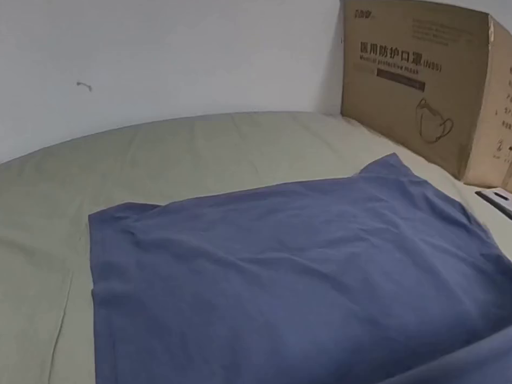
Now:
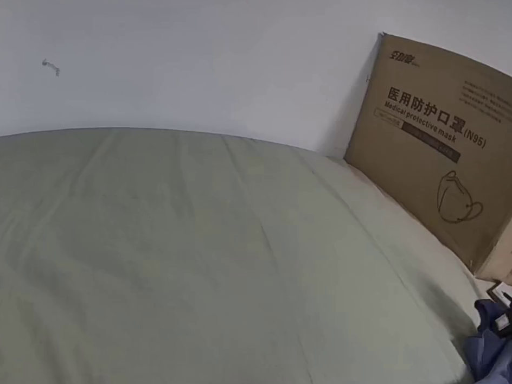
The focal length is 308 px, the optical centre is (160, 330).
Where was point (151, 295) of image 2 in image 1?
[184, 204]
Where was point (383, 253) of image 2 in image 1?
[357, 168]
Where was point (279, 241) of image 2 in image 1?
[268, 170]
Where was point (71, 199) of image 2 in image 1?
[125, 170]
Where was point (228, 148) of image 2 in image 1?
[233, 122]
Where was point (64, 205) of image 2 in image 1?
[121, 174]
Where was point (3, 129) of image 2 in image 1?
[56, 140]
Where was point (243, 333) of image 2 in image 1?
[240, 212]
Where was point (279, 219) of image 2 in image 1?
[269, 159]
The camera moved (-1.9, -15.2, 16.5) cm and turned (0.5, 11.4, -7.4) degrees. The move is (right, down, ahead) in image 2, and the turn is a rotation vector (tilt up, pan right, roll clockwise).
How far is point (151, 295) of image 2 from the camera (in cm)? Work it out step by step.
Same point in image 1: (184, 204)
Lens distortion: too large to triangulate
Depth ≈ 26.9 cm
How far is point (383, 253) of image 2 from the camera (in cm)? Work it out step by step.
Same point in image 1: (357, 168)
Lens distortion: too large to triangulate
Depth ≈ 39.3 cm
